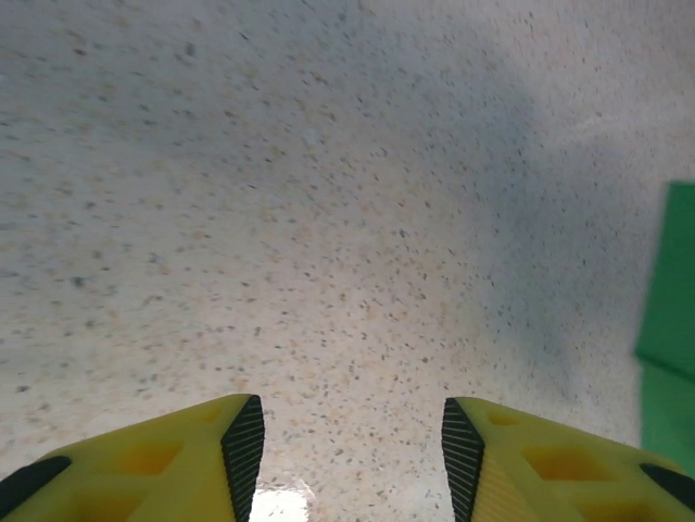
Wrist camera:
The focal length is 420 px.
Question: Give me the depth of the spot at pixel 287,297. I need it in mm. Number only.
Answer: 200

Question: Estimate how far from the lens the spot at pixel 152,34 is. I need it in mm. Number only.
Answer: 170

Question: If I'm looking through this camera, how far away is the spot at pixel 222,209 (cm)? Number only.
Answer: 18.4

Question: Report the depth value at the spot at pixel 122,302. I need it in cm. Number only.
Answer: 16.3

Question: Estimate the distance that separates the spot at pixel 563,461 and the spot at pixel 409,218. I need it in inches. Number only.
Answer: 7.1

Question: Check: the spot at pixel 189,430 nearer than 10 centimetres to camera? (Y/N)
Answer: Y.

